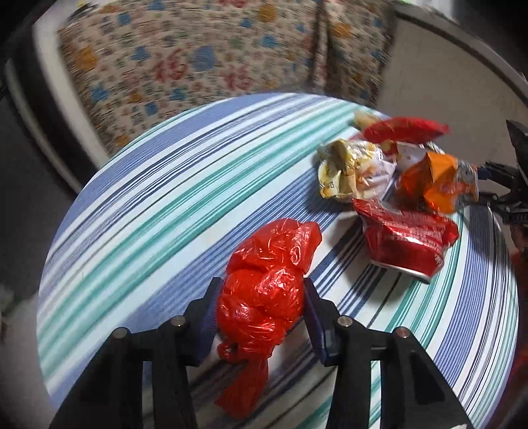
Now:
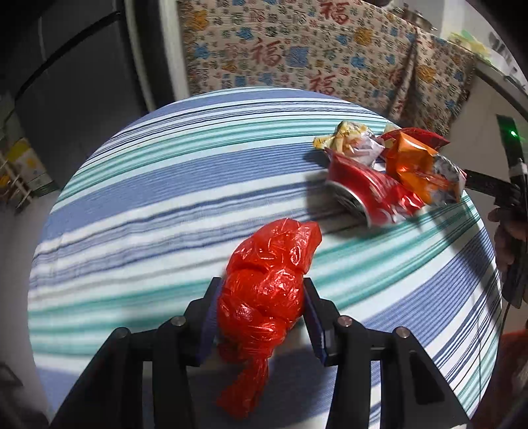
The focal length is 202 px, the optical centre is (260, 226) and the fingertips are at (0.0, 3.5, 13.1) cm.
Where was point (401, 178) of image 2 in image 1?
[427, 201]
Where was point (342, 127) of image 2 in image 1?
[348, 156]
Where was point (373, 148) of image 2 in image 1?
[388, 171]
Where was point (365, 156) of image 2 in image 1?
[382, 184]
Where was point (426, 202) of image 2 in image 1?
[449, 212]
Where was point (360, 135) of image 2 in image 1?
[372, 161]
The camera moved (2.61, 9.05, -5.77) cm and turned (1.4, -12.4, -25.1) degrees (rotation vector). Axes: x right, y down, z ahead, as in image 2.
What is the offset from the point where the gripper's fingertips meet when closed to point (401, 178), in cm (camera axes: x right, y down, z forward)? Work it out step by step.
In image 1: (427, 201)
Lens distortion: too large to triangulate
Estimated depth ≈ 13.9 cm
Right of the camera ≈ 12.1 cm
Down from the camera ≈ -4.1 cm
From the fingertips = (right, down, depth) − fingertips = (12.1, -4.1, 13.9) − (0.0, 3.5, 13.1) = (12.1, -7.6, 0.8) cm
Between the fingers? no
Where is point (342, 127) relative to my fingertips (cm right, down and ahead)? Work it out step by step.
In image 1: (348, 156)
Lens distortion: large, but it has little effect on this depth
Without the rotation = (348, 156) rotated by (-1.4, 12.4, 25.1) degrees = (429, 212)
Parallax in x = 429 − 342 = 87 px
Pixels from centre = 429 − 260 = 169 px
Depth = (focal length × move right − pixels from centre × move ahead) ÷ parallax = (202 × 2.61 − 169 × (-5.77)) ÷ 87 = (527.22 − (-975.13)) ÷ 87 = 1502.35 ÷ 87 = 17.3 cm
Right of the camera ≈ 8.2 cm
Down from the camera ≈ -9.9 cm
From the fingertips = (right, down, depth) − fingertips = (8.2, -9.9, 17.3) − (0.0, 3.5, 13.1) = (8.2, -13.4, 4.2) cm
Between the fingers? no
